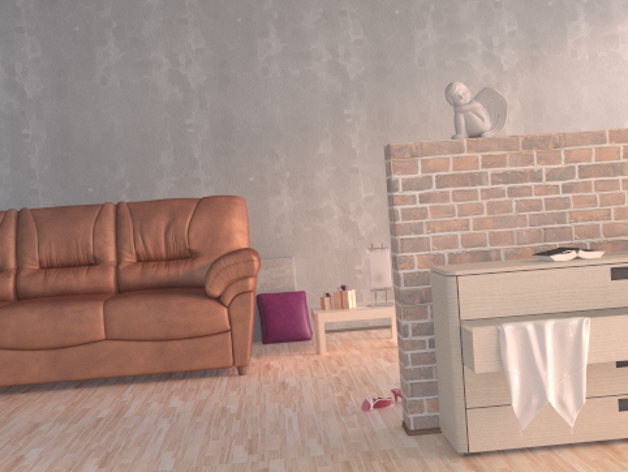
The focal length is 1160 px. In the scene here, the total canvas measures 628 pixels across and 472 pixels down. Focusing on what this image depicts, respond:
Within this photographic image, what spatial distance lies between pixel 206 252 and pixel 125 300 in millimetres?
785

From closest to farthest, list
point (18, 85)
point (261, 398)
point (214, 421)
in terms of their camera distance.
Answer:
point (214, 421) → point (261, 398) → point (18, 85)

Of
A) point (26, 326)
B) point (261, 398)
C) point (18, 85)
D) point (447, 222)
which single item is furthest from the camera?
point (18, 85)

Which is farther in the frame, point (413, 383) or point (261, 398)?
point (261, 398)

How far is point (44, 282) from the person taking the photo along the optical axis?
259 inches

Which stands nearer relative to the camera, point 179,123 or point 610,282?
point 610,282

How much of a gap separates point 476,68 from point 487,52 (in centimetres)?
13

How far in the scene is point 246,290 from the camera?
19.8 feet

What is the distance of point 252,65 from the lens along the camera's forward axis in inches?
305

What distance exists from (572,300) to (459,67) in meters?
4.31

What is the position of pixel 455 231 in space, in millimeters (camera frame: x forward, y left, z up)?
(4149, -511, 17)

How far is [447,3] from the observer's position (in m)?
7.79

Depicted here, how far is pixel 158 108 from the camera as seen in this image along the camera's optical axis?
7733 mm

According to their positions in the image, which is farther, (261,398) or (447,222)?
(261,398)

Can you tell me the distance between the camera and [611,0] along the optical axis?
783 centimetres

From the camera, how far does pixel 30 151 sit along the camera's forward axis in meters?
7.71

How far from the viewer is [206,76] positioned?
7741mm

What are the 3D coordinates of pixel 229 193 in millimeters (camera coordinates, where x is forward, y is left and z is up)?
(7760, 555, 280)

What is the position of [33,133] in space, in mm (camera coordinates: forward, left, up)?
(7705, 1823, 663)

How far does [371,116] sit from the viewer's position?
7785 mm

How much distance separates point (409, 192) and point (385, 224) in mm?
3670

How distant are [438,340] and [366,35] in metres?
4.14

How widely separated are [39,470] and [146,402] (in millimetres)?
1346
